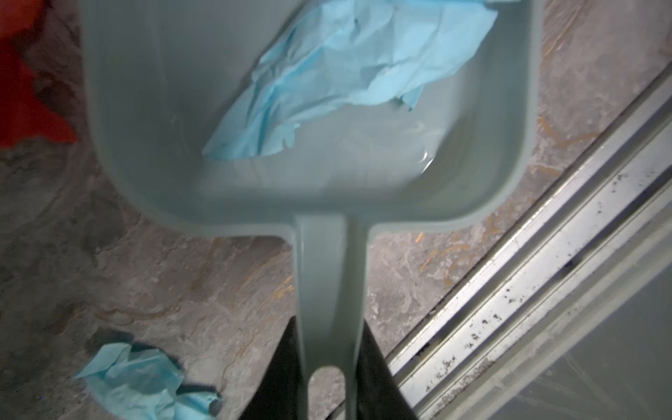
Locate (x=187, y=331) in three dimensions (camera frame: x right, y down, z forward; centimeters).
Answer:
(-8.2, 7.2, 13.5)

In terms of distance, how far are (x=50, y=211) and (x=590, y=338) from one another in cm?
31.0

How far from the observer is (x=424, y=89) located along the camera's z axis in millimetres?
88

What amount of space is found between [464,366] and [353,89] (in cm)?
18.0

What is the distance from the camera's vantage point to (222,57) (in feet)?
0.28

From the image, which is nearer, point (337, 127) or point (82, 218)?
point (337, 127)

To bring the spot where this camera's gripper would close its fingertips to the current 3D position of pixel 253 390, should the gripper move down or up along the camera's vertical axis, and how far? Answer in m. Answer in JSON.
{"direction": "down", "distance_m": 0.065}

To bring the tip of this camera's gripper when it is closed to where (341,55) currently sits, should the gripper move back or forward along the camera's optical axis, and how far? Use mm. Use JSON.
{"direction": "back", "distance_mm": 28}

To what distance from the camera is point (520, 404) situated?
0.16 meters

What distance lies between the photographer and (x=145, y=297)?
0.13 m

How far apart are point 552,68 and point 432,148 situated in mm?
73

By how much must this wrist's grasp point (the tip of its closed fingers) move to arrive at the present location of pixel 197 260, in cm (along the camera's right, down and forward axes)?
(-6.8, -2.0, 2.9)

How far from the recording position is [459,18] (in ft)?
0.23

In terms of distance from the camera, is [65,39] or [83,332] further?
[83,332]

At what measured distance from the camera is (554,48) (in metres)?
0.10

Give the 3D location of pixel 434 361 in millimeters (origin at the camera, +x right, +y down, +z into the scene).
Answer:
(68, 100, 152)

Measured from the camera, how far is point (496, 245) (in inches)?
5.23

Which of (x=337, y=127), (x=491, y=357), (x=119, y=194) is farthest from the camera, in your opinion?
(x=491, y=357)

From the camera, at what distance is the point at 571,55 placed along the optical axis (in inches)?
4.17

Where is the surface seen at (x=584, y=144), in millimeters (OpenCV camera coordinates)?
(128, -24, 118)

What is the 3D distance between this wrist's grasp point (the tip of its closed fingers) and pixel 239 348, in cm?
7.9

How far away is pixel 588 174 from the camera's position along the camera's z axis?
0.12 metres

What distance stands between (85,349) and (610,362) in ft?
1.07

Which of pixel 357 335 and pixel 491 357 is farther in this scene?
pixel 491 357

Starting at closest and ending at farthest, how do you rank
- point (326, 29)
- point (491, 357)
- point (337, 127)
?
1. point (326, 29)
2. point (337, 127)
3. point (491, 357)

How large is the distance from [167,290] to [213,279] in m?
0.03

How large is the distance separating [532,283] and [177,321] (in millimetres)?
208
